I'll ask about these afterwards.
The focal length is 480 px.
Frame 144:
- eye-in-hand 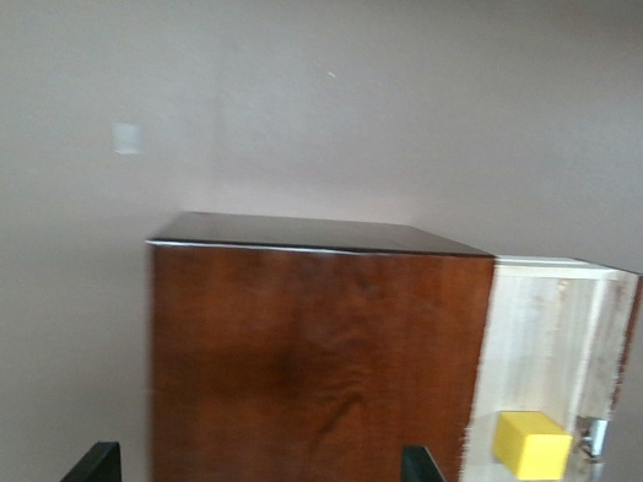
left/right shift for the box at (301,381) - Right by 1.7 cm
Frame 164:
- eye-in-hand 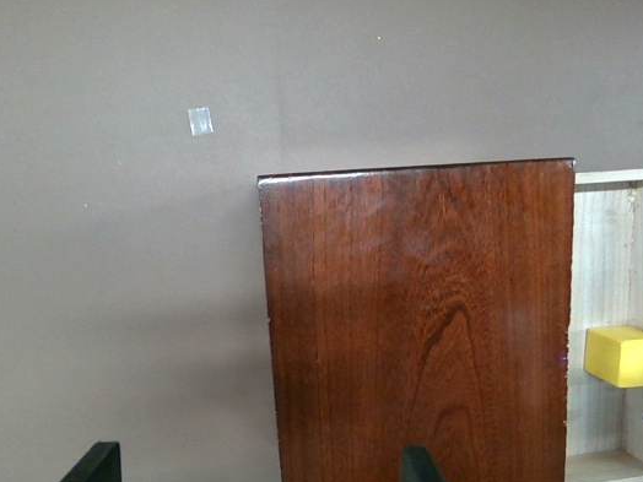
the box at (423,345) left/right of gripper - Right
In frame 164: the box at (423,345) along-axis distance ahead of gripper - 22.9 cm
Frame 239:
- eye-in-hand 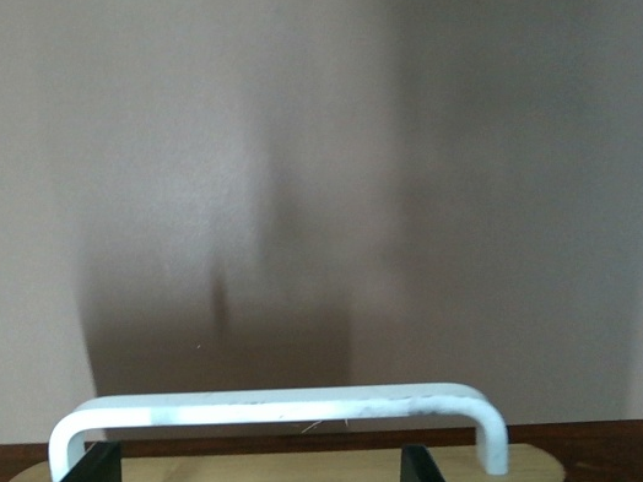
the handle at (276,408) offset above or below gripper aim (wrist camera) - Up by 1.4 cm
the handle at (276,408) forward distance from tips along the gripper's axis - 0.6 cm
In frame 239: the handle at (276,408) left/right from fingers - Right by 0.5 cm
